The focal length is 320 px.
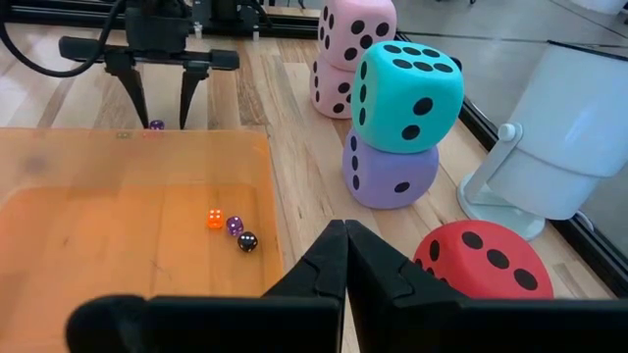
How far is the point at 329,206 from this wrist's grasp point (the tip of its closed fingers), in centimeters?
25.0

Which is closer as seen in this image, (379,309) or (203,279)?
(379,309)

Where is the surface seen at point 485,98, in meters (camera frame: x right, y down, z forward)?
(1.352, -0.635, 2.521)

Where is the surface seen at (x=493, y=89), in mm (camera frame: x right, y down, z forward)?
(1492, -743, 2656)

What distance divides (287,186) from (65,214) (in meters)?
0.22

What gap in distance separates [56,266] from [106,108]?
23.2cm

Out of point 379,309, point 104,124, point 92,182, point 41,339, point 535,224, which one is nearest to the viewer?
point 379,309

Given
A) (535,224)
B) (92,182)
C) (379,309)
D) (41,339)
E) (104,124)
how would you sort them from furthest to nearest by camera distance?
(104,124) > (535,224) > (92,182) > (41,339) > (379,309)

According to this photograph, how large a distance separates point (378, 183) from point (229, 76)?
0.33 metres

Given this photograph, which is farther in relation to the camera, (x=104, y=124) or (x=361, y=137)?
(x=104, y=124)

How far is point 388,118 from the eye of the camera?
0.907 ft

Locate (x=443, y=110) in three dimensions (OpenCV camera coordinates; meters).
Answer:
(0.110, -0.059, 0.274)

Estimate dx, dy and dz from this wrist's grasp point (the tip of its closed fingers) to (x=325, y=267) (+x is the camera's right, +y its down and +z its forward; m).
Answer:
(-0.008, 0.001, -0.039)

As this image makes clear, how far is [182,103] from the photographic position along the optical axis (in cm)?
39.2

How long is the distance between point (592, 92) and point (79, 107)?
0.55 meters

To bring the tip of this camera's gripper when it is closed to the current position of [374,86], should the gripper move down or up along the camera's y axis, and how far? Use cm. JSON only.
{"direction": "up", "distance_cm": 9.8}

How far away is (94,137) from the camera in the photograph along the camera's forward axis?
0.963 feet

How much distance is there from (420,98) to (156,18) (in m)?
0.28

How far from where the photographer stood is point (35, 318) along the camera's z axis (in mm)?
237

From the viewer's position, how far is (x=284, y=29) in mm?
649

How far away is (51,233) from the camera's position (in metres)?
0.28

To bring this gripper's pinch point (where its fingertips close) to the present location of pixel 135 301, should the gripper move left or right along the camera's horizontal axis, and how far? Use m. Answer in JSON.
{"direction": "left", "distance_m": 0.030}

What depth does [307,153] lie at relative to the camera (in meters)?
0.41

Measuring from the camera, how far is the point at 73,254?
0.28 metres

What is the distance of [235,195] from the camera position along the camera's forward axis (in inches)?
13.67

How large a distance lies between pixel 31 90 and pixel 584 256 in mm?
711
